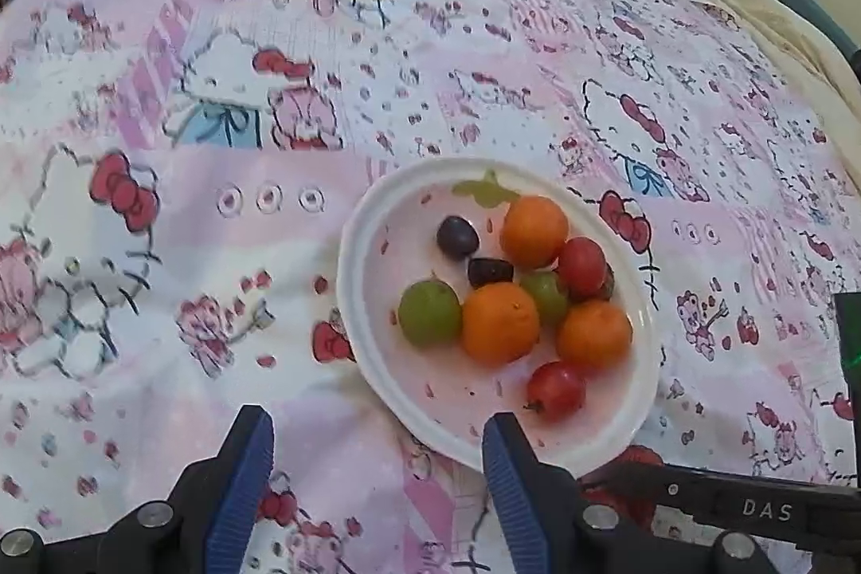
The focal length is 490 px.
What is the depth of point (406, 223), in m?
0.281
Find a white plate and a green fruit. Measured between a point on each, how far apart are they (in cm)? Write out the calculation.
White plate: at (365, 311), depth ≈ 24.4 cm
Green fruit: at (431, 312), depth ≈ 24.2 cm
Gap across the image ≈ 3.2 cm
Depth gap = 24.4 - 24.2 = 0.2 cm
Total distance = √(gap across the image² + depth gap²) = √(3.2² + 0.2²) = 3.2 cm
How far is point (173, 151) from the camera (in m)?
0.249
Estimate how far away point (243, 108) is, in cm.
27.1
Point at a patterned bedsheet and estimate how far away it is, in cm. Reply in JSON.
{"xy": [55, 280], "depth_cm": 20.5}
